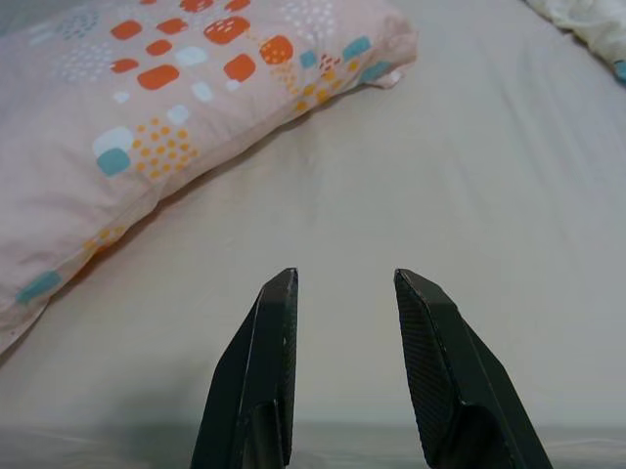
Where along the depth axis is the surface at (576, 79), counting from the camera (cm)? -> 58.8
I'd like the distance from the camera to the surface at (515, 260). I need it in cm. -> 39.5
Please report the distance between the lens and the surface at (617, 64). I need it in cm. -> 60.2
